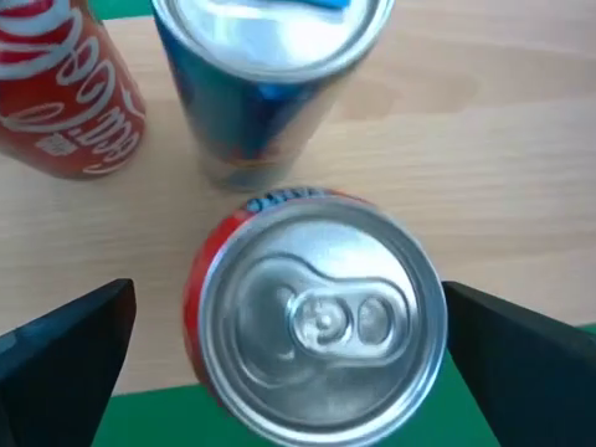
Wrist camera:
- please estimate depth for the red cola can at (317, 320)
- From the viewpoint of this photo, the red cola can at (317, 320) is 8.9 centimeters away.
- please estimate depth for the blue can at (265, 55)
- From the viewpoint of this photo, the blue can at (265, 55) is 7.9 centimeters away.
- Calculate the tool-frame translation, excluding approach, that aligns the gripper with the blue can at (265, 55).
- The gripper is lined up with the blue can at (265, 55) once it moves 0.7 centimeters to the left and 6.0 centimeters up.
